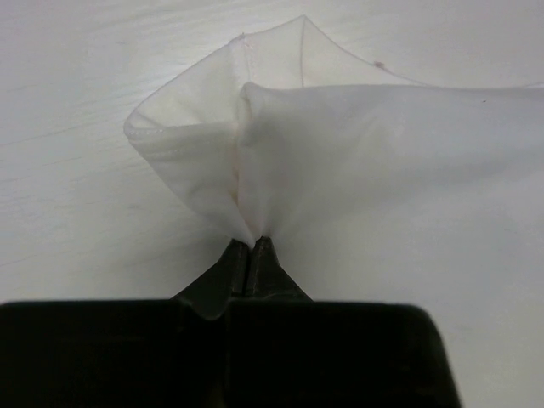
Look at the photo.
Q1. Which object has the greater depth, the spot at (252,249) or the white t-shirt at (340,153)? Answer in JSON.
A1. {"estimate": "white t-shirt at (340,153)"}

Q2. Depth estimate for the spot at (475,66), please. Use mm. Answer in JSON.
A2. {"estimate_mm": 146}

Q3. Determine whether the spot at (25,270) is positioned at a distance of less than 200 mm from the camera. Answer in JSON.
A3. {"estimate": true}

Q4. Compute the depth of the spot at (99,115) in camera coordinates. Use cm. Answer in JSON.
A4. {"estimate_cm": 14.4}

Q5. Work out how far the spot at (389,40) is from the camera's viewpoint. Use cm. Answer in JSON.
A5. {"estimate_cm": 14.2}

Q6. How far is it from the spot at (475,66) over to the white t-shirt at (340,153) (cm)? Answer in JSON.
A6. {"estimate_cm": 7.0}

